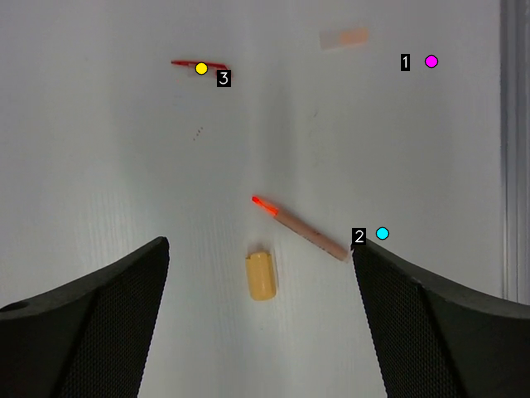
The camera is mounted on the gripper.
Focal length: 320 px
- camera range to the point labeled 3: 11.0 inches.
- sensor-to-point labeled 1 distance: 11.9 inches.
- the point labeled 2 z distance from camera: 12.1 inches.
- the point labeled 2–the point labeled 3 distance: 8.8 inches.
